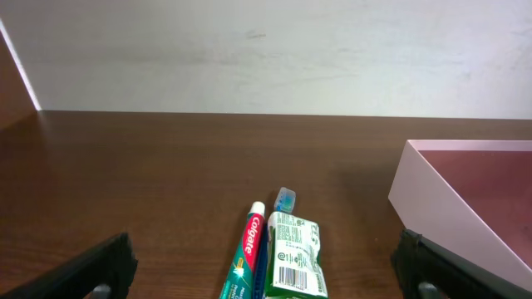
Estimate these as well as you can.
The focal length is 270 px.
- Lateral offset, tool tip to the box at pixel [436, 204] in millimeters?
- 172 mm right
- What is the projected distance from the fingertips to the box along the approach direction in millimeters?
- approximately 149 mm
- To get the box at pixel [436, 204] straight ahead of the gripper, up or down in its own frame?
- down
